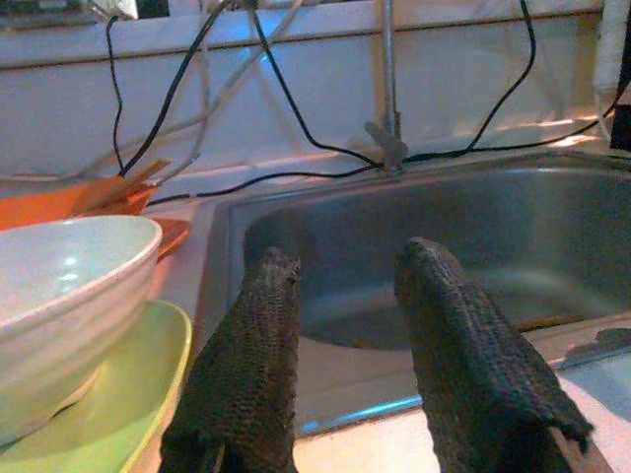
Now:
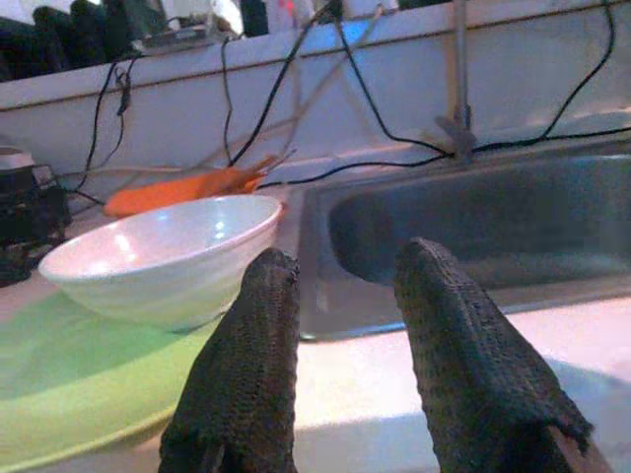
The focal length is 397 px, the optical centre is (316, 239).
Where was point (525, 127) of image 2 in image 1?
[452, 138]
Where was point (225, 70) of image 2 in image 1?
[112, 57]
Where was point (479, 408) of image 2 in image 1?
on the gripper
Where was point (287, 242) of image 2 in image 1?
[189, 274]
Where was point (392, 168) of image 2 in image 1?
[318, 179]
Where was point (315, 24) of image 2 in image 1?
[225, 10]
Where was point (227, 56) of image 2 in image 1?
[114, 40]
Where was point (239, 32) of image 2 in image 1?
[129, 12]
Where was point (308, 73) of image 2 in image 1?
[217, 66]
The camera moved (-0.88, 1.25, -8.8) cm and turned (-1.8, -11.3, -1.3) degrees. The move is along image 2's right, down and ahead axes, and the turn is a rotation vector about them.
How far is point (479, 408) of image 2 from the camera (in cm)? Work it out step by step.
Same point in image 1: it moves with the camera, so can't triangulate
Depth ≈ 5.8 cm
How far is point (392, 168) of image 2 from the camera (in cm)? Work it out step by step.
Same point in image 1: (318, 179)
Lens distortion: small
Corrected for the turn = (318, 179) rotated by (1.8, 11.3, 1.3) degrees = (399, 166)
Parallax in x = 399 - 392 = 7 px, too small to triangulate
Depth ≈ 68.5 cm
